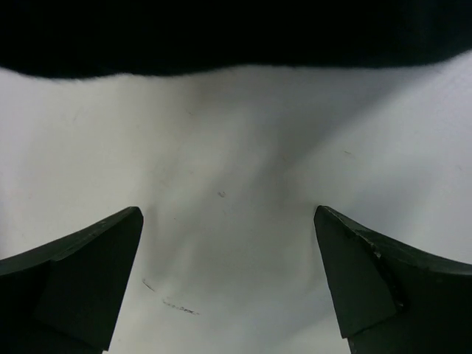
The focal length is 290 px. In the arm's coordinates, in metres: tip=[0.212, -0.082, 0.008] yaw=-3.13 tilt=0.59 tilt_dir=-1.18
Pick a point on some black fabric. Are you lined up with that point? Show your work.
Black fabric: at (51, 38)
Spot straight below the gripper: (233, 202)
Gap right in the picture ≈ -0.094 m
Gap up in the picture ≈ 0.086 m
Picture right, in the arm's axes = (cos(yaw), sin(yaw)) = (cos(-3.13), sin(-3.13)) = (-1.000, -0.012)
Picture up, in the arm's axes = (-sin(yaw), cos(yaw)) = (0.012, -1.000)
Move = gap right × picture right + gap up × picture up = -0.094 × (-1.000, -0.012) + 0.086 × (0.012, -1.000) = (0.095, -0.085) m
Goal = tip + move = (0.212, -0.082) + (0.095, -0.085) = (0.307, -0.167) m
Distance to move = √(0.095² + (-0.085)²) = 0.127 m
Lined up (within 0.02 m)? 0.127 ≥ 0.02, so no
